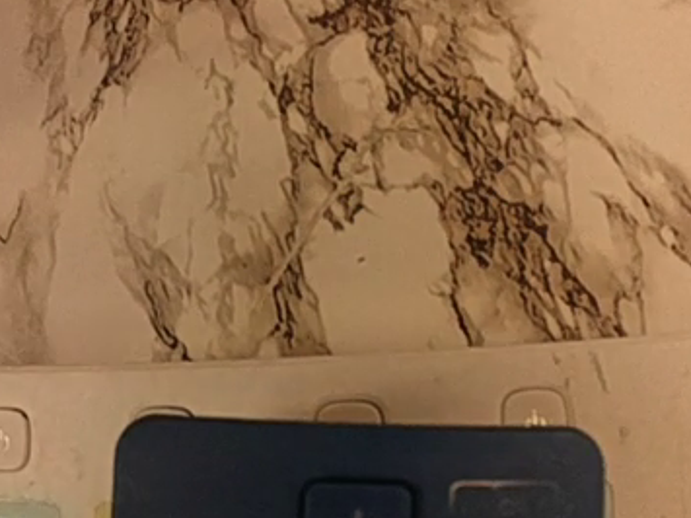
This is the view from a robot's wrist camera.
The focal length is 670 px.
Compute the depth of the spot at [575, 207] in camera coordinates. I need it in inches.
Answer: It's roughly 7.6 in from the lens.
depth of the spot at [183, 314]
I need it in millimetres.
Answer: Roughly 183 mm.
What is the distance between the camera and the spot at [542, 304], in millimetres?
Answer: Estimated at 183 mm.
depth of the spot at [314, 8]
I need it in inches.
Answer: The camera is 8.5 in from the spot at [314, 8].
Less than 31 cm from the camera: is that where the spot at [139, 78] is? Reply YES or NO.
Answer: YES
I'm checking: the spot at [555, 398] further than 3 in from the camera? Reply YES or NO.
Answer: YES
